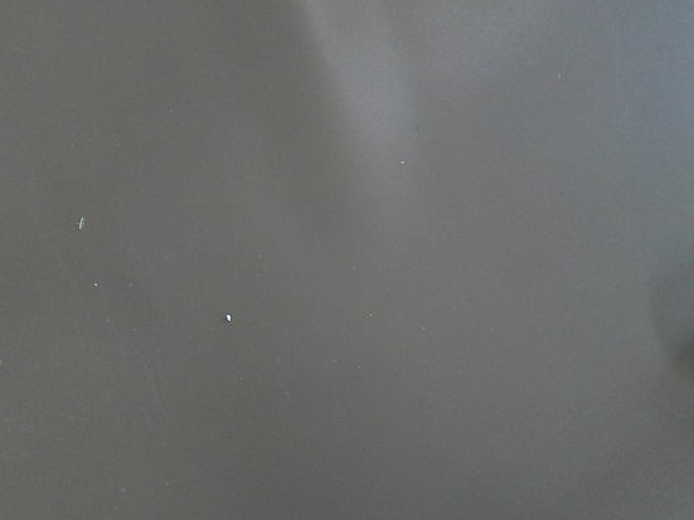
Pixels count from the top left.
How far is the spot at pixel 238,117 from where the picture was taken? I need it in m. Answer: Approximately 0.353 m
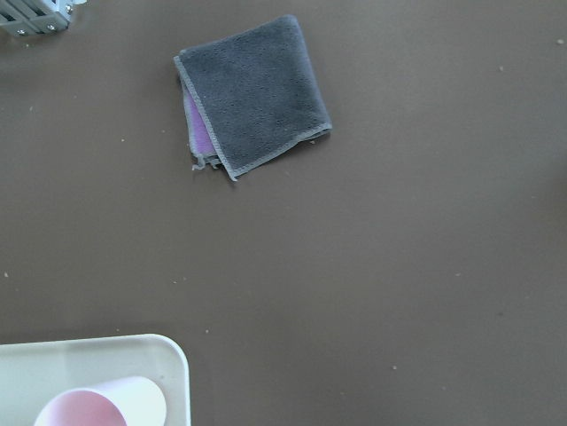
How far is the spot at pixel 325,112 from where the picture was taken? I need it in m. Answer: Approximately 0.372 m
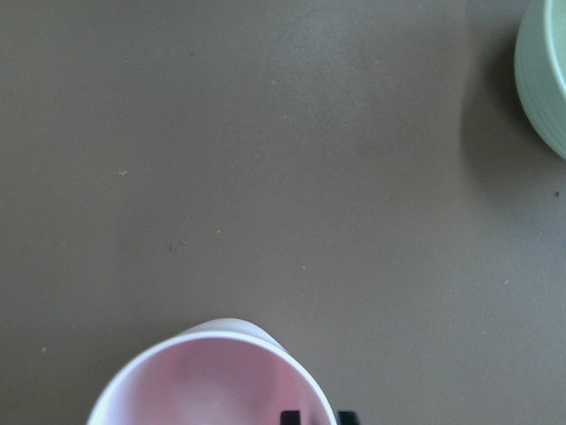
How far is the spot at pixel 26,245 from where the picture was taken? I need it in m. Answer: Approximately 0.210 m
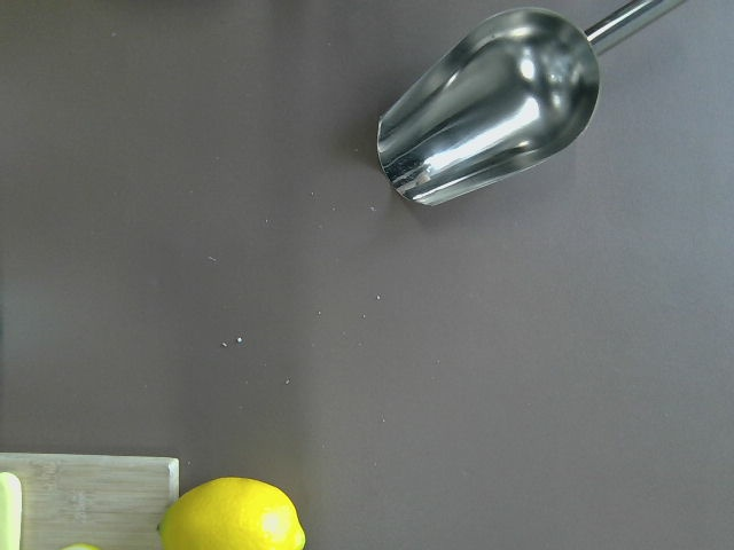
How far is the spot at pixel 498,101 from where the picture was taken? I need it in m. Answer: Approximately 0.349 m
